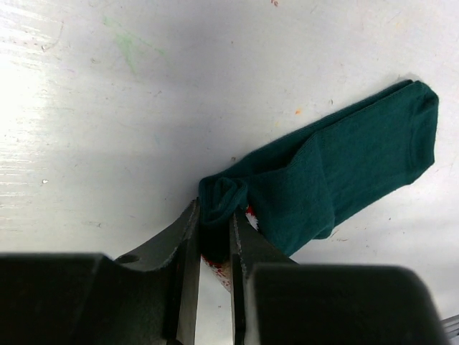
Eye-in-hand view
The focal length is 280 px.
(1) Quick sanity check: is the dark teal sock at pixel (306, 181) closer than 40mm to the end effector tips?
[A] Yes [B] No
Solution: [B] No
